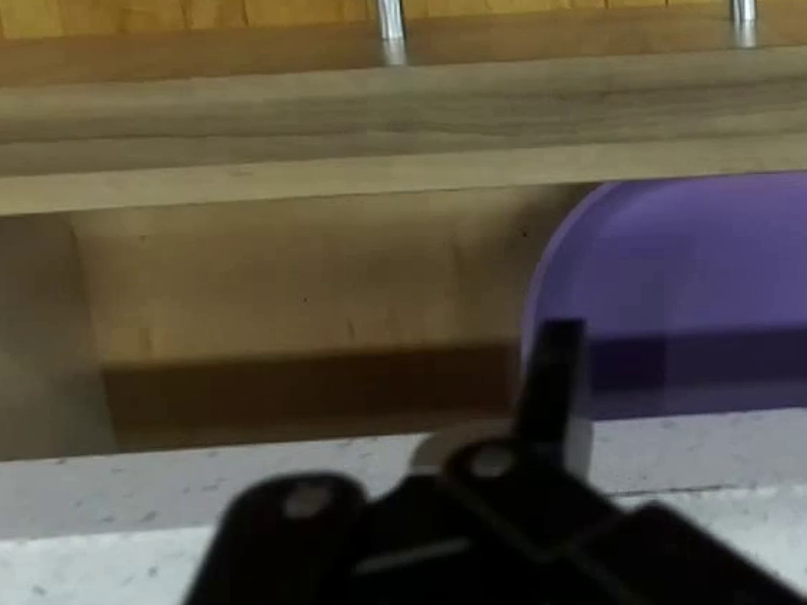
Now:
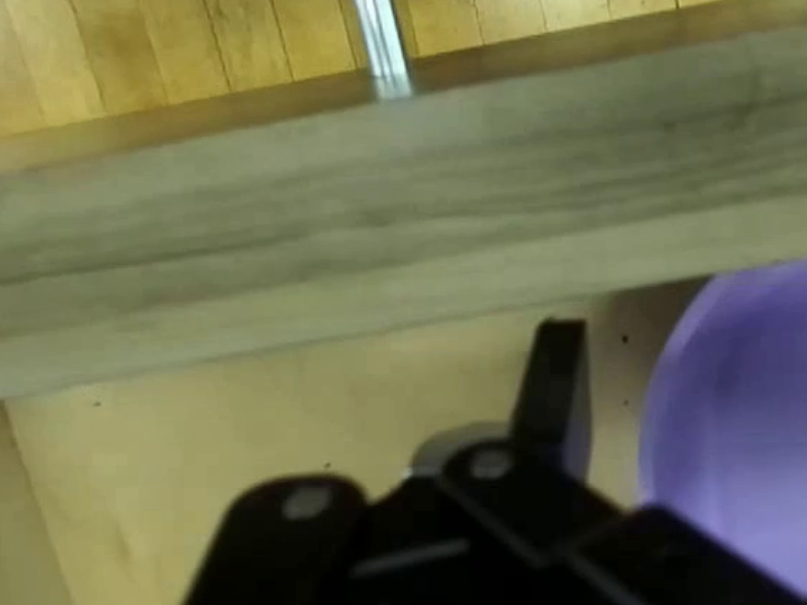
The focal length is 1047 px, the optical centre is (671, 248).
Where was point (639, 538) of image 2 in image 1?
on the gripper
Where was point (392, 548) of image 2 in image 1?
on the gripper
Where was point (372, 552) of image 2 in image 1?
on the gripper
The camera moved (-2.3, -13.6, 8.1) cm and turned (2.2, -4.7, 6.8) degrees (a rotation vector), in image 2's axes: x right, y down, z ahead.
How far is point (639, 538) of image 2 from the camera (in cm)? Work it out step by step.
Same point in image 1: it moves with the camera, so can't triangulate
Depth by eye ≈ 9.6 cm
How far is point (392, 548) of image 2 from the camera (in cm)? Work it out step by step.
Same point in image 1: it moves with the camera, so can't triangulate
Depth by eye ≈ 11.1 cm
